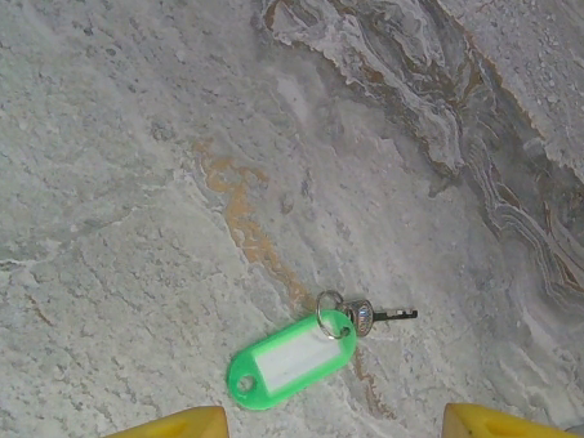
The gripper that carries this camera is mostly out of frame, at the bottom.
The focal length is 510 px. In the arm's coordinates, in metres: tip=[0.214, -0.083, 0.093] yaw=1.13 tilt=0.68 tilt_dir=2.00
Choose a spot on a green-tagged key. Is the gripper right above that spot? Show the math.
Green-tagged key: at (292, 362)
Where the gripper would land: (216, 362)
Error right in the picture: about 0.025 m
Error up in the picture: about -0.001 m
Picture right, in the arm's axes = (cos(yaw), sin(yaw)) = (cos(1.13), sin(1.13)) = (0.427, 0.904)
Picture up, in the arm's axes = (-sin(yaw), cos(yaw)) = (-0.904, 0.427)
Move = error right * picture right + error up * picture up = 0.025 * (0.427, 0.904) + (-0.001) * (-0.904, 0.427) = (0.012, 0.022) m
New position = tip + move = (0.214, -0.083) + (0.012, 0.022) = (0.226, -0.061) m
Length of the move = sqrt(0.012^2 + 0.022^2) = 0.025 m
Lined up (within 0.02 m)? 0.025 >= 0.02, so no
